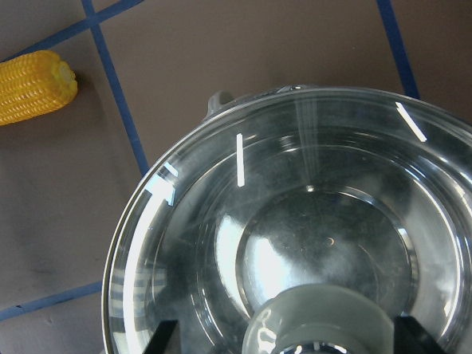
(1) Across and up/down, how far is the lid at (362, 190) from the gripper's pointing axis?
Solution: Right 2.4in / up 1.9in.
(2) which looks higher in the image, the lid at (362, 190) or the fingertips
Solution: The lid at (362, 190).
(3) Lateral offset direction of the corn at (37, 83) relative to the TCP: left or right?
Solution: Left.
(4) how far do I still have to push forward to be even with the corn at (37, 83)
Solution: 6.5in.
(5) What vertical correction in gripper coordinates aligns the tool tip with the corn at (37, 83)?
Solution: Up 5.3in.
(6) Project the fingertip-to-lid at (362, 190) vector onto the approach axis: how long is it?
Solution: 4.2in.
